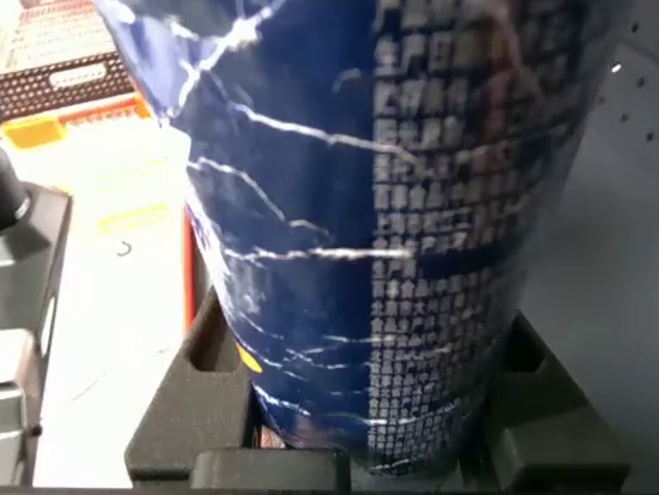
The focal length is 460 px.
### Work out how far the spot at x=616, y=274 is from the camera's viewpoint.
I'd estimate 25.0 cm.

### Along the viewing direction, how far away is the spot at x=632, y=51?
Estimated at 30.9 cm.

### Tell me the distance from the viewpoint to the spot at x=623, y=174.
It's roughly 31.3 cm from the lens.

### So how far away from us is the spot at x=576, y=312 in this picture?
Around 23.2 cm.

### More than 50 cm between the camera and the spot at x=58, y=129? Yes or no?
Yes.

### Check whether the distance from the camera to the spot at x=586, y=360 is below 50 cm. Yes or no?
Yes.

